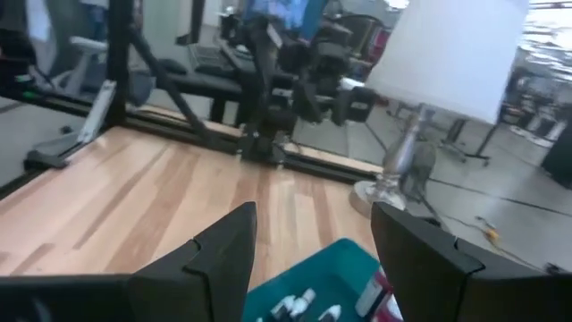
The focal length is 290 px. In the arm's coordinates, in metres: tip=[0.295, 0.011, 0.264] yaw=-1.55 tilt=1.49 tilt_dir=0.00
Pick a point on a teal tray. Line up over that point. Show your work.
Teal tray: pixel (336, 271)
Where the gripper would land: below the image
Error right in the image ≈ 0.164 m
Error up in the image ≈ 0.262 m
Image right, in the arm's axes = (cos(yaw), sin(yaw)) = (cos(-1.55), sin(-1.55)) = (0.021, -1.000)
Image up, in the arm's axes = (-sin(yaw), cos(yaw)) = (1.000, 0.021)
Move = error right × image right + error up × image up = 0.164 × (0.021, -1.000) + 0.262 × (1.000, 0.021) = (0.265, -0.158) m
New position = tip + move = (0.295, 0.011) + (0.265, -0.158) = (0.560, -0.147) m
Length of the move = √(0.265² + (-0.158)²) = 0.309 m
Lined up already (within 0.02 m)? 0.309 ≥ 0.02, so no
